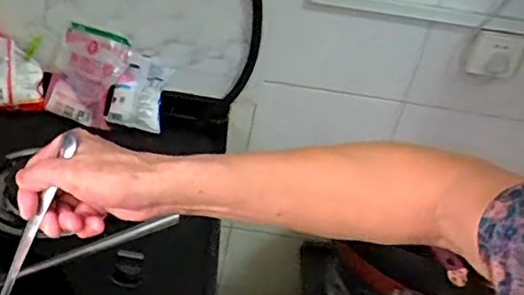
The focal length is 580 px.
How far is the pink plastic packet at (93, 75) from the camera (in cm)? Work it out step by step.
Opposite edges: (102, 29), (73, 120)
Real size ~ 20.7 cm
Apparent size = sqrt((102 - 73)**2 + (120 - 29)**2) = 96 px
Depth = focal length * real size / apparent size = 580 * 20.7 / 96 = 125.1 cm
